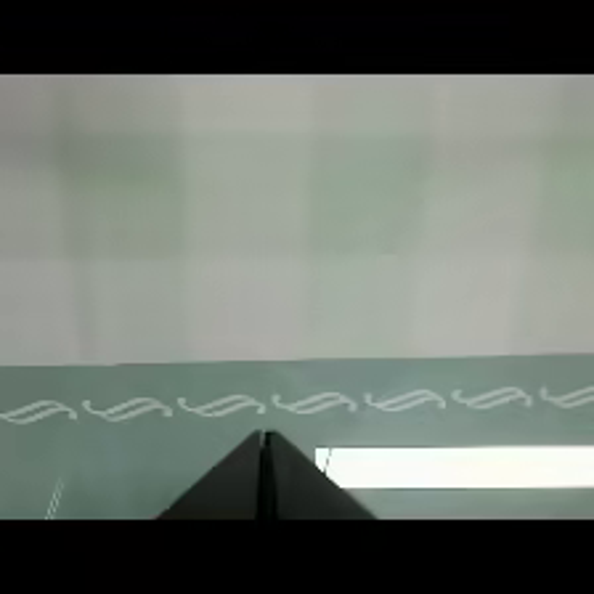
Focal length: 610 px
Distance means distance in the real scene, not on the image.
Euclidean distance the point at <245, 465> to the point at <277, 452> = 0.014m.
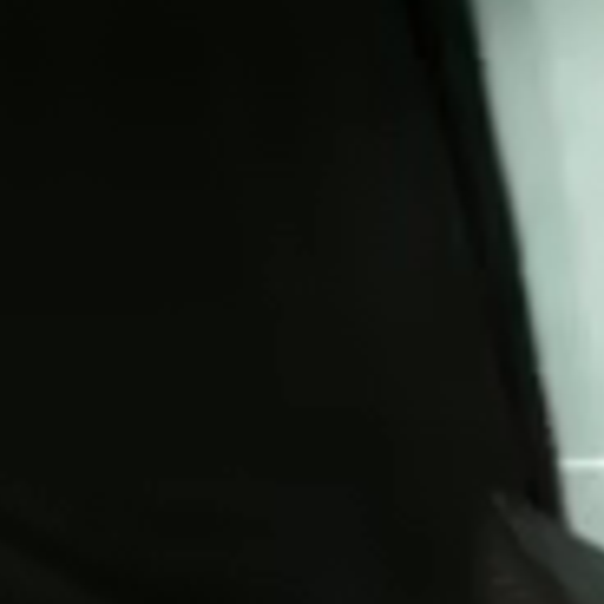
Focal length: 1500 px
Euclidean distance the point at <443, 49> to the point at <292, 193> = 0.037m.
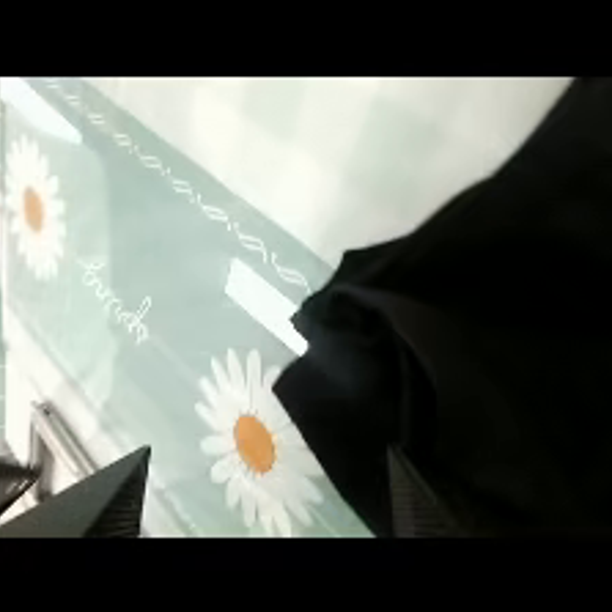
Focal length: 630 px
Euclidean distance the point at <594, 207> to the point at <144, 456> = 0.161m.
